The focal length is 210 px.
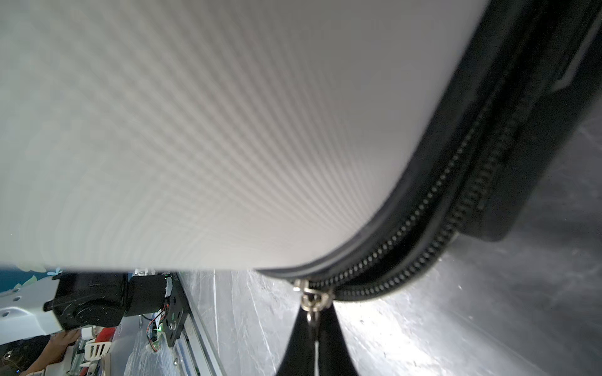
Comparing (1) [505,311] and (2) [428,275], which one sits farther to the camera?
(2) [428,275]

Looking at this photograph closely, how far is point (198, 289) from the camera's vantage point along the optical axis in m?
0.36

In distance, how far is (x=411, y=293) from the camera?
14.9cm

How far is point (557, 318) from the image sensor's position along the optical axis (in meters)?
0.10

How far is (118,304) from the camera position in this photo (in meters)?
0.34

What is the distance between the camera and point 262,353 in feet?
0.76

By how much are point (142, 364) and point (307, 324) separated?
0.60m

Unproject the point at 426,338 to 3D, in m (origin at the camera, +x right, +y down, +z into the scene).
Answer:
(0.074, 0.097, 0.138)

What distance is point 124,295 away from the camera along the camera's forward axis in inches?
13.79

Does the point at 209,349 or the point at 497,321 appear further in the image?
the point at 209,349

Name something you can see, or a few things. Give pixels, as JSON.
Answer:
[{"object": "zipper band", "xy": [424, 212]}]

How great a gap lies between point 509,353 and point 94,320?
0.50m

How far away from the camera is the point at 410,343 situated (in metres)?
0.14

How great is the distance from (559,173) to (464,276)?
7.4 centimetres

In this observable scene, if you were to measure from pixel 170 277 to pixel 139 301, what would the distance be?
0.217 feet

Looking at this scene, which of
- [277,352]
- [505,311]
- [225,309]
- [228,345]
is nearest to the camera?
[505,311]

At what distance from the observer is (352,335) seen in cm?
16.9

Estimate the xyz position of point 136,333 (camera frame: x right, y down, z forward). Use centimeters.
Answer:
(-43.4, 34.6, 51.1)
